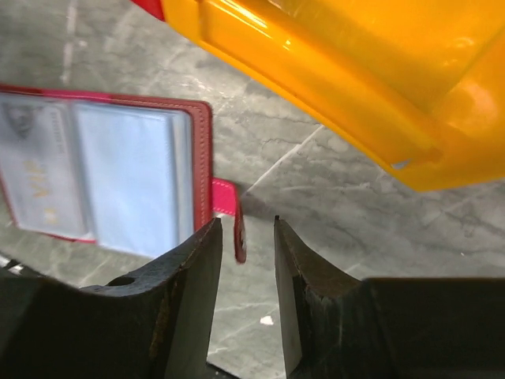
from the fingertips to the white VIP credit card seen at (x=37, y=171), what's the x, y, z offset in cm? axes are x right, y up, z backward.
=> (-13.7, 2.9, -4.8)
